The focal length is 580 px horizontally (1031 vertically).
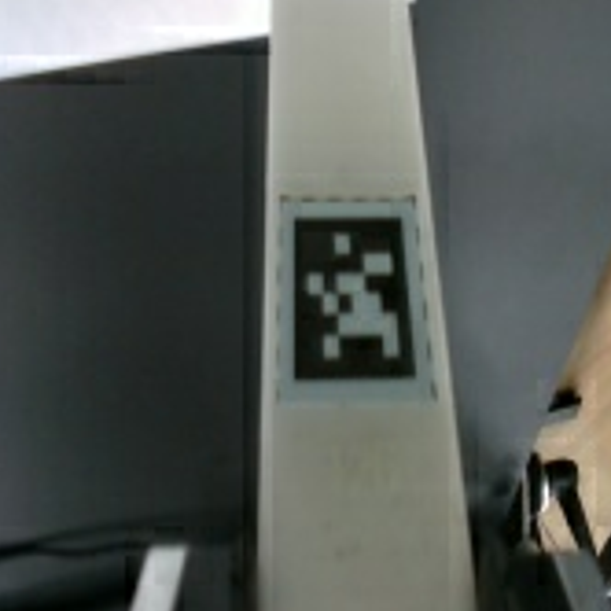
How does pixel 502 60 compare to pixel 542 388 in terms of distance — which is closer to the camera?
pixel 502 60

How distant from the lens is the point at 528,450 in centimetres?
48.4

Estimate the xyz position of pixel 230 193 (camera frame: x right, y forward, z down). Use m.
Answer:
(-0.037, 0.287, -0.031)

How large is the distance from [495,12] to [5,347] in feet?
0.872

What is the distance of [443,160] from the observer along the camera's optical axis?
297mm

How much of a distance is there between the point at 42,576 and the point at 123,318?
7.82 inches

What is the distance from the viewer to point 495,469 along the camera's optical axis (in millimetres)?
492

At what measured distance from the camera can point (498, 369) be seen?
0.411 metres

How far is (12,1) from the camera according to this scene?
0.622ft

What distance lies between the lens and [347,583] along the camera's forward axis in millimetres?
75

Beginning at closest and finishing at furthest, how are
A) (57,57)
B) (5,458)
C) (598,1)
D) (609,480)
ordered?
(57,57) < (598,1) < (5,458) < (609,480)

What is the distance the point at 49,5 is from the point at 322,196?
136 mm

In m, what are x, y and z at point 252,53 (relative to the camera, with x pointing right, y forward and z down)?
(-0.023, 0.249, -0.061)

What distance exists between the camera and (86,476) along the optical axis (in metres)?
0.393

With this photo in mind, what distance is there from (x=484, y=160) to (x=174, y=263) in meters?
0.165

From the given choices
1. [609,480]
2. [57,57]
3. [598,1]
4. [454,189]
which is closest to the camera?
[57,57]

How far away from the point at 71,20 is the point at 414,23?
0.139 meters

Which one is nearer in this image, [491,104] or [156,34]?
[156,34]

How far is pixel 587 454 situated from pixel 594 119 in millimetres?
2244

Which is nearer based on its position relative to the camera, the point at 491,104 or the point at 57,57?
the point at 57,57

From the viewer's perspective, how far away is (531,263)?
13.96 inches

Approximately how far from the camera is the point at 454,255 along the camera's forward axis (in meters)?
0.339

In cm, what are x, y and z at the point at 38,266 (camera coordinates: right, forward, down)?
(-13.0, 29.3, -1.1)
